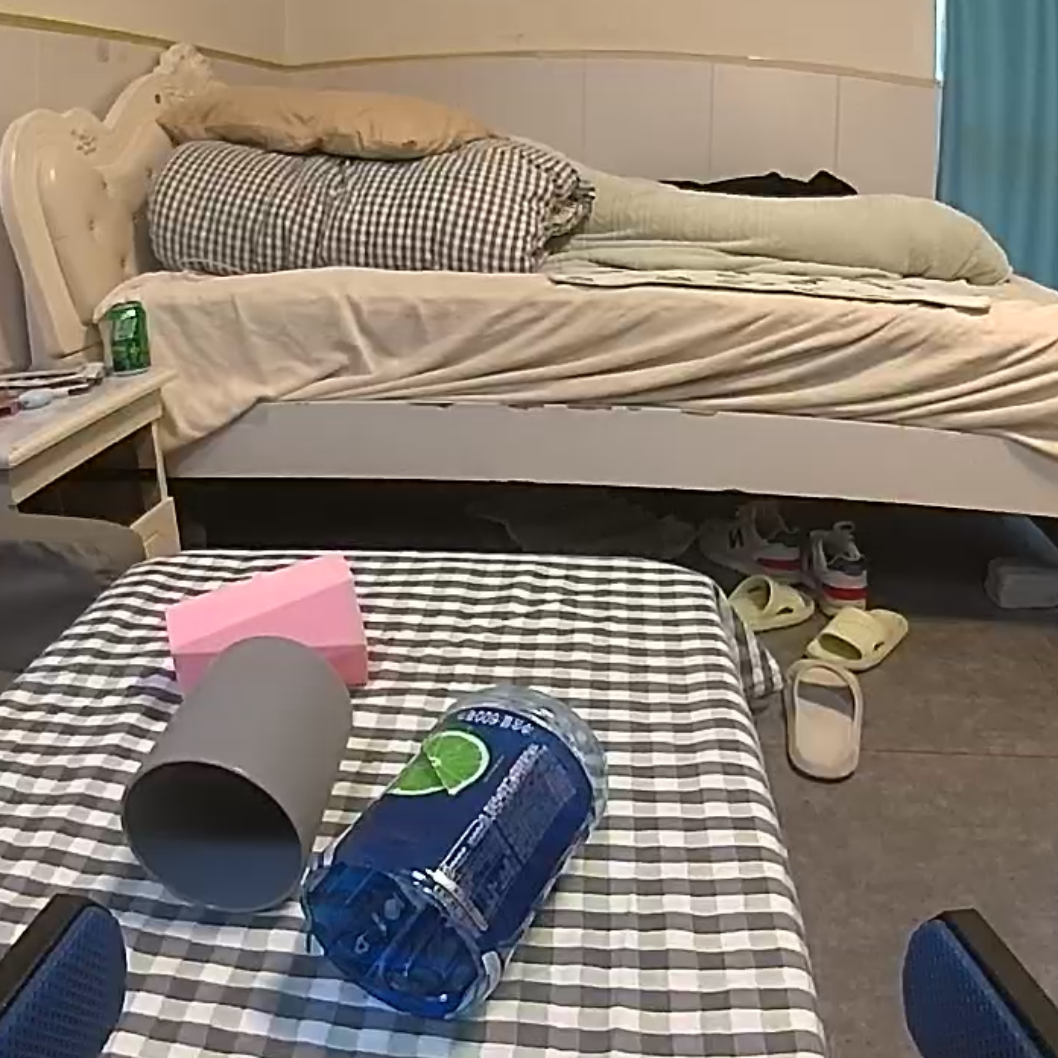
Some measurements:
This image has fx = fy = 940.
**Question:** If this image were projected onto a see-through screen, is the grey cup on the right or left for viewers behind the screen?
**Answer:** right

**Question:** A cursor meant for the grey cup was placed on the blue plastic bottle at <430, 888> by mistake. Which direction, as seen in this photo, corrects it: right or left?
**Answer:** left

**Question:** Which is safer from a crop that removes the top part of the photo, the blue plastic bottle at <430, 888> or the grey cup?
**Answer:** the blue plastic bottle

